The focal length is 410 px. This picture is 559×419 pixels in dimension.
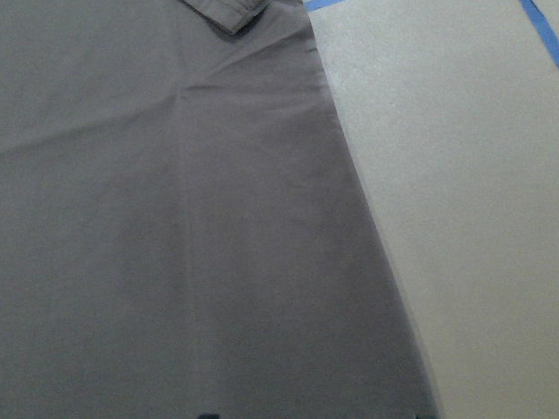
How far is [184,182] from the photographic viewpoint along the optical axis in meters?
0.290

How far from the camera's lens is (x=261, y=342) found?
0.250 metres

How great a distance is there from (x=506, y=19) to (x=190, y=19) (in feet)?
0.781

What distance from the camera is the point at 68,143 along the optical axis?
31.5 cm

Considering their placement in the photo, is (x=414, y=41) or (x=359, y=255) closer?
(x=359, y=255)

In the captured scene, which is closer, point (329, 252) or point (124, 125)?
point (329, 252)

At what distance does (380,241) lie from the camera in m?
0.257

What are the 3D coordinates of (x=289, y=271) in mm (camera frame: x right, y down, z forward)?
(6, 39, 260)

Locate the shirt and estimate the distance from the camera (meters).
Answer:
[173, 217], 0.283 meters

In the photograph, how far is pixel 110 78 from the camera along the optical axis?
328 millimetres

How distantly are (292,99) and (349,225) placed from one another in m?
0.102

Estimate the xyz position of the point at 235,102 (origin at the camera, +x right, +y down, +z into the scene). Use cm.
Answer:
(-3.2, -7.9, 30.3)

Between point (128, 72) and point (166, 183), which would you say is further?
point (128, 72)

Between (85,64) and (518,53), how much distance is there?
327mm

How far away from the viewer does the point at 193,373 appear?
251 mm

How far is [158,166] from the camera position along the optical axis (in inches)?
11.71

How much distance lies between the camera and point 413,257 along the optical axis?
0.252m

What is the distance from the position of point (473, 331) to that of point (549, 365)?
1.62 inches
